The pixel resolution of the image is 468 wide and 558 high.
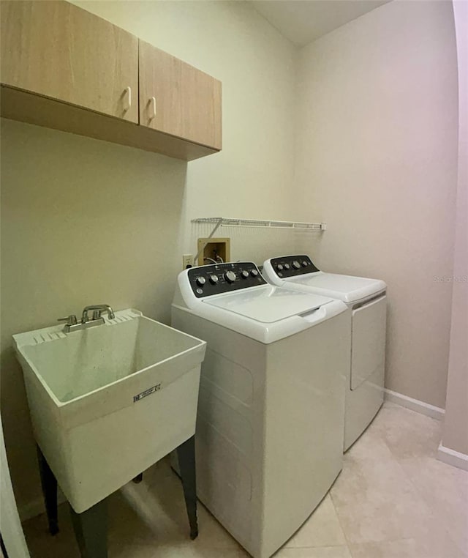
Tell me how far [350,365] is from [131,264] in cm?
132

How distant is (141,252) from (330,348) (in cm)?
109

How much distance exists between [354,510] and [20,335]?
167cm

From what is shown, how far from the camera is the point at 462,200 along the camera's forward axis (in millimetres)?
1516

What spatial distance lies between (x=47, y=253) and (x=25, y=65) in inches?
27.4

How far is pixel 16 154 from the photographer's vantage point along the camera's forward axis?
1.18m

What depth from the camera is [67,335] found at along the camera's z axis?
1.25 metres

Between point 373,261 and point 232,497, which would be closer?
point 232,497

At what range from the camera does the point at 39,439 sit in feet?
3.71

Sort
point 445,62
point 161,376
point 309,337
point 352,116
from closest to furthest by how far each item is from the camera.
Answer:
point 161,376, point 309,337, point 445,62, point 352,116

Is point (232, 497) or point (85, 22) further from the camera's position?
point (232, 497)

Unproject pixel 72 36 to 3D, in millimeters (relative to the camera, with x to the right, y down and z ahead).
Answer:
(-539, -804, 972)

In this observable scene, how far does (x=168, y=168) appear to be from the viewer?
65.6 inches

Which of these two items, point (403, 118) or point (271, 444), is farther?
point (403, 118)

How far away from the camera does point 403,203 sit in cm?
204

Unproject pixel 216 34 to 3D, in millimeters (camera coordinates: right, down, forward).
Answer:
(-109, -1544, 1850)

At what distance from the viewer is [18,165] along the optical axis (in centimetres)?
119

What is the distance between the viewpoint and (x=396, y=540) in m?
1.21

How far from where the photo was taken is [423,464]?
1608 millimetres

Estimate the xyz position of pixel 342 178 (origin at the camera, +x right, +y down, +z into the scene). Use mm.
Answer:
(865, -801, 2328)

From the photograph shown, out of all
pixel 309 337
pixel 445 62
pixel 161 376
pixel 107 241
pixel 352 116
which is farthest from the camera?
pixel 352 116

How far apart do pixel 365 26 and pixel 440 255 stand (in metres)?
1.73

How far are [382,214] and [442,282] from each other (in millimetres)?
615
